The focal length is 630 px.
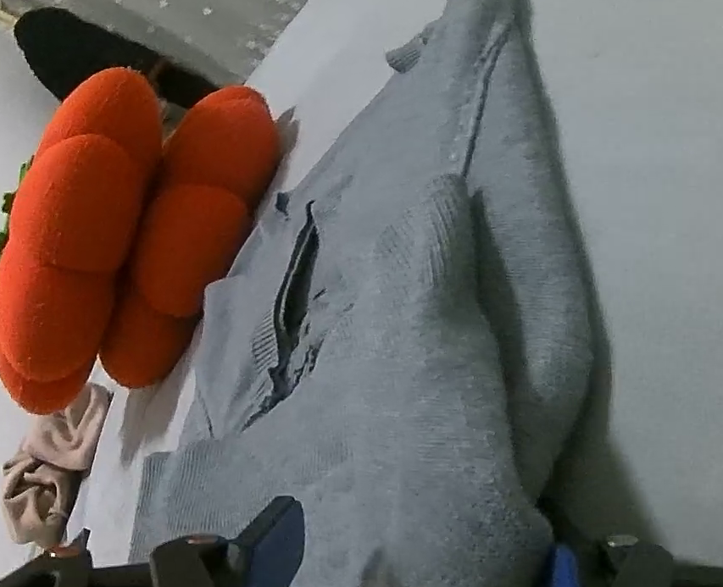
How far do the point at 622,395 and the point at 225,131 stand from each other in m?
0.479

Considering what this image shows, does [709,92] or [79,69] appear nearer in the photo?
[709,92]

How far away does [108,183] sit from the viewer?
0.471 meters

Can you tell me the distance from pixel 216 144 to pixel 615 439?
47.5 centimetres

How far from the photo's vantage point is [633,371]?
13.1 cm

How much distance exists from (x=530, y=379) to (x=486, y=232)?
0.202 feet

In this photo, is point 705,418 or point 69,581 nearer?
point 69,581

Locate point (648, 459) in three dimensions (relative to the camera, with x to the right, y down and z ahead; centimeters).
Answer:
(5.9, 3.3, 11.6)

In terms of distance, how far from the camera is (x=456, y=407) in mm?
126

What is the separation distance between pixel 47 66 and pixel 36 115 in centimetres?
18.9

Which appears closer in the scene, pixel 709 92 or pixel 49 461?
pixel 709 92

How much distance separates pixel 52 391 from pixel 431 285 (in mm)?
497

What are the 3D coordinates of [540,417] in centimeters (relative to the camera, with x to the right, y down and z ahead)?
(4.0, 2.7, 13.4)

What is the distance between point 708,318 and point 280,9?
7.209 ft

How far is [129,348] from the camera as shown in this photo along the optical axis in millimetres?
545

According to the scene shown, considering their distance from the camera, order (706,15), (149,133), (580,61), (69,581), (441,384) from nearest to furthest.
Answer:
(69,581) → (441,384) → (706,15) → (580,61) → (149,133)

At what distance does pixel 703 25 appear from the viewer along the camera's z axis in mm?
158

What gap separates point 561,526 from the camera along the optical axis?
0.124 metres

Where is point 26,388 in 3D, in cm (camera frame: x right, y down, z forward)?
(-31.4, 8.1, 52.3)

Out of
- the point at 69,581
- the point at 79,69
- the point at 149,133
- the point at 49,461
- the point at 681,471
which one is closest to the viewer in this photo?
the point at 69,581

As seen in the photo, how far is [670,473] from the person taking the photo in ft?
0.362

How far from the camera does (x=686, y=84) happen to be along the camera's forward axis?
155 millimetres

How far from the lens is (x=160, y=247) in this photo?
1.641 feet
